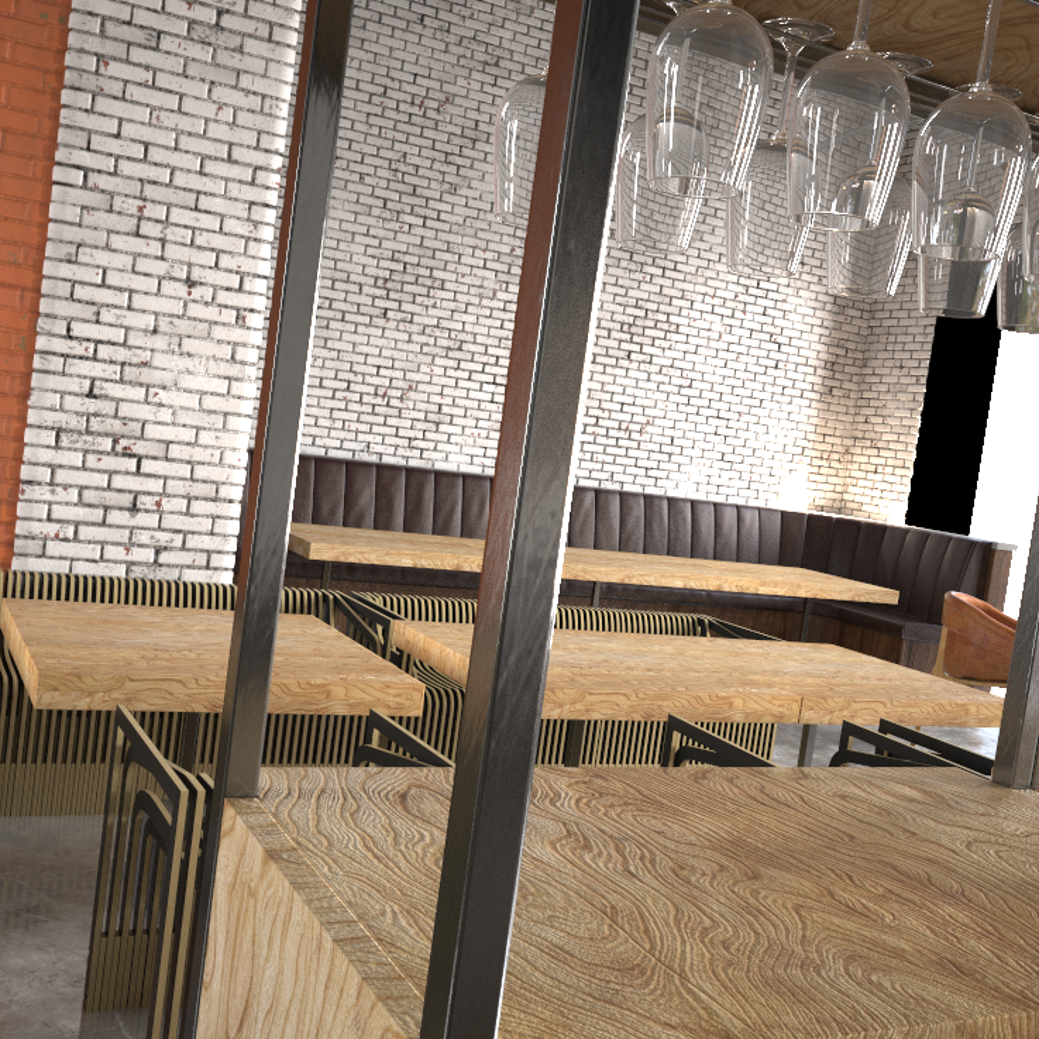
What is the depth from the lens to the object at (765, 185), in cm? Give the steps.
Edges: (793, 17), (760, 277)
Actual size across the view: about 29.3 cm
Size in pixels = sqrt((793 - 760)^2 + (277 - 17)^2) = 262 px
Focal length: about 1250 px
Distance = focal length * actual size / size in pixels = 1250 * 29.3 / 262 = 139.8 cm
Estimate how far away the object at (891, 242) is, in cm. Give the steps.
Edges: (892, 51), (861, 298)
Actual size across the view: about 29.1 cm
Size in pixels = sqrt((892 - 861)^2 + (298 - 51)^2) = 249 px
Distance = focal length * actual size / size in pixels = 1250 * 29.1 / 249 = 146.1 cm
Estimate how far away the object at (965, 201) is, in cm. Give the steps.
Edges: (988, 82), (935, 313)
Actual size across the view: about 29.0 cm
Size in pixels = sqrt((988 - 935)^2 + (313 - 82)^2) = 237 px
Distance = focal length * actual size / size in pixels = 1250 * 29.0 / 237 = 153.0 cm
